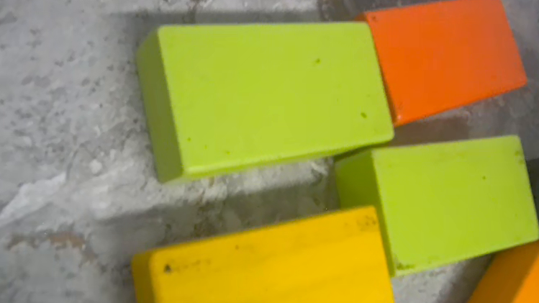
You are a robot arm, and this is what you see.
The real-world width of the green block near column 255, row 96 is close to 0.03 m.
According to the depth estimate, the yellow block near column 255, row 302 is 0.10 m from the camera.
